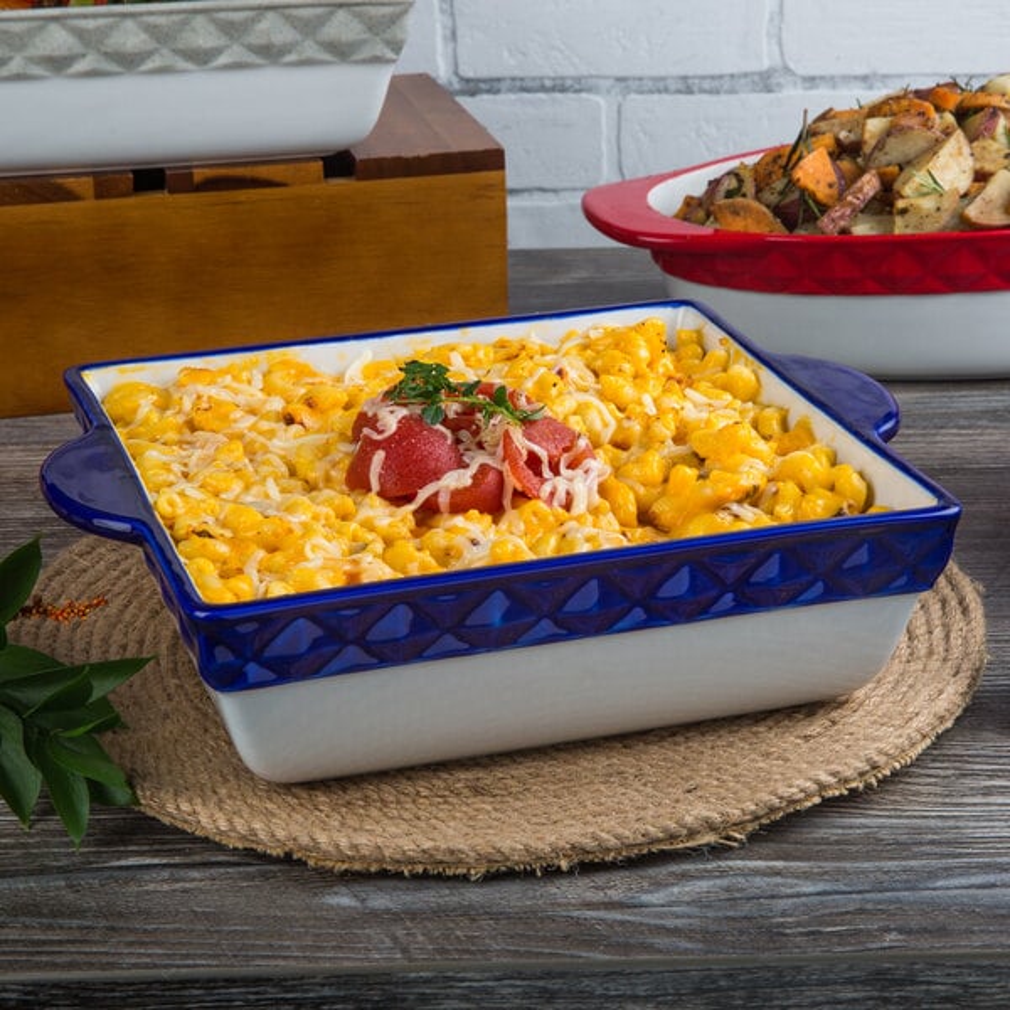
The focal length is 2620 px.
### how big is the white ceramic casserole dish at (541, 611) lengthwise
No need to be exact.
I'd guess 318 mm.

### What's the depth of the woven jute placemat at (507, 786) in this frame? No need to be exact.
957 mm from the camera.

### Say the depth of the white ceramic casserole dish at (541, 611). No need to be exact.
It's roughly 914 mm from the lens.

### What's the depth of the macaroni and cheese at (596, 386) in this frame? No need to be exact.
1099 mm from the camera.

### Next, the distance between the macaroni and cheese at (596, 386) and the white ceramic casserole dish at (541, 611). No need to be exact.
Roughly 207 mm in a straight line.

